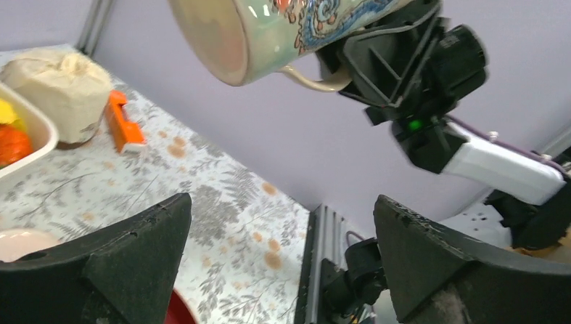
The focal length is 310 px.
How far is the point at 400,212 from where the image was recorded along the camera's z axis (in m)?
0.115

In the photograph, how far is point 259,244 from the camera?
60.5 centimetres

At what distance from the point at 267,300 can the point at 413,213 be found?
463 millimetres

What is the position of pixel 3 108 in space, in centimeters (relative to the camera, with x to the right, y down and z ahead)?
(-34.6, -6.5, 37.7)

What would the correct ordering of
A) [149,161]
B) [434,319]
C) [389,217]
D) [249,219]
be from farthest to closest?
[249,219] > [149,161] > [389,217] > [434,319]

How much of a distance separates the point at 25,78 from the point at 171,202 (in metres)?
0.436

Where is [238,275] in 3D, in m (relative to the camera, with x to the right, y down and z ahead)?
(-0.079, 0.190, 0.519)

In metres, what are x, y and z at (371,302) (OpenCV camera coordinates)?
(0.144, 0.237, 0.523)

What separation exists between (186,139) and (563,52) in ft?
2.728

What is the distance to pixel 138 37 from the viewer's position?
2.476ft

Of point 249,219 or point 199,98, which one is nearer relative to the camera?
point 249,219

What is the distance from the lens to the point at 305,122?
0.777 meters

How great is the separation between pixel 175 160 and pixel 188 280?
0.270 meters

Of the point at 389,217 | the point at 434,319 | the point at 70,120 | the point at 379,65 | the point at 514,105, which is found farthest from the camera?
the point at 514,105

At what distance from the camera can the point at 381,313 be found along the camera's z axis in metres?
0.657

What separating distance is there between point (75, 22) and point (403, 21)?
0.767 meters

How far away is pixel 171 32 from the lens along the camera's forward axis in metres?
0.739

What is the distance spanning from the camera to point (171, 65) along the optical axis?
30.34 inches

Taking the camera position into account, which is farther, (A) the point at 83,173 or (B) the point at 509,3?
(B) the point at 509,3

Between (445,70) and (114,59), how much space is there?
0.774 metres

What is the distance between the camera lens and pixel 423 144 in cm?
36.8

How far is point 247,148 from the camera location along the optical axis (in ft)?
2.718

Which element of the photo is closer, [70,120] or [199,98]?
[70,120]
